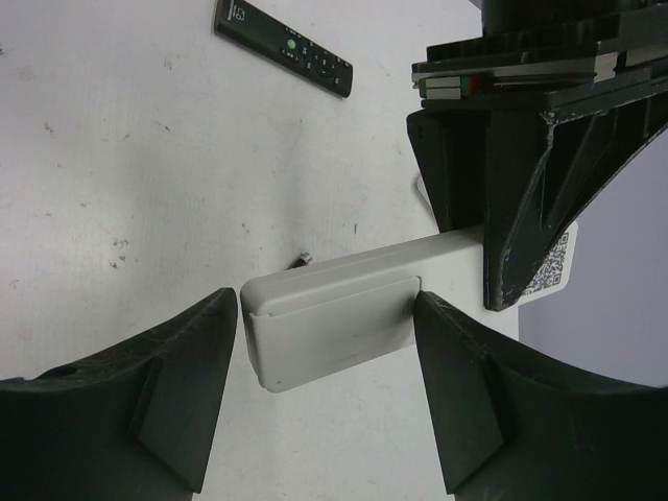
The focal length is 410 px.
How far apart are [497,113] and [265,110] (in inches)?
11.37

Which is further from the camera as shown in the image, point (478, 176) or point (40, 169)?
point (40, 169)

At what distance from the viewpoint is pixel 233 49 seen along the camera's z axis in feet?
1.200

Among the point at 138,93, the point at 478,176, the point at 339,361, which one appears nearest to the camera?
the point at 339,361

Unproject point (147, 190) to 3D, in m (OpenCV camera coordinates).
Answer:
(-0.139, -0.044, 0.309)

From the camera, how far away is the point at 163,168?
0.318 m

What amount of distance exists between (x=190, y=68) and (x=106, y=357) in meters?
0.315

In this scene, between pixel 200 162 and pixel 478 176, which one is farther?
pixel 200 162

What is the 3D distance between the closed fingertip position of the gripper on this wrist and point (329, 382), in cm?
27.5

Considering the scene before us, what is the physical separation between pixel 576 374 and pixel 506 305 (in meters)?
0.091

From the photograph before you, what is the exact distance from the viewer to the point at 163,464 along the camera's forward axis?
0.085 m

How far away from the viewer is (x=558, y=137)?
0.453 ft

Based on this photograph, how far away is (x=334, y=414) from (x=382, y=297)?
0.986ft

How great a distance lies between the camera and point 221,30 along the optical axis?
1.153 feet

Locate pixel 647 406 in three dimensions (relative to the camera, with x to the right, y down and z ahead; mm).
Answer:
(34, 17, 44)

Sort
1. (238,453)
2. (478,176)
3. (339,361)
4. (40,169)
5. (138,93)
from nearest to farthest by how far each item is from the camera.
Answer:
(339,361) → (478,176) → (40,169) → (138,93) → (238,453)

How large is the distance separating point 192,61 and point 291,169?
0.125 meters

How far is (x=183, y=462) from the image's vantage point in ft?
0.319

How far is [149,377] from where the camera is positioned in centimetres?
7.9

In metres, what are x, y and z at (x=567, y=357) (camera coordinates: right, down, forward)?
(0.359, 0.165, 0.620)

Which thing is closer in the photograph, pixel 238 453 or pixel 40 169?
pixel 40 169

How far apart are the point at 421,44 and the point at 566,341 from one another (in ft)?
1.596

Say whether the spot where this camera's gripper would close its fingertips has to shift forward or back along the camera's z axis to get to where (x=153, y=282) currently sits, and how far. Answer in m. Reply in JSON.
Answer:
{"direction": "forward", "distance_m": 0.157}

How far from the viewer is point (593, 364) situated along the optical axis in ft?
1.936

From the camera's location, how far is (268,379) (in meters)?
0.132

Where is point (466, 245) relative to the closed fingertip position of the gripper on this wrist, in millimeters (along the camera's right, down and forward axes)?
(53, -20, 4)

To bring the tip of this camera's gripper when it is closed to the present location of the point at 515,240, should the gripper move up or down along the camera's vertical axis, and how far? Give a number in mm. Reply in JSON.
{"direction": "up", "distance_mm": 22}
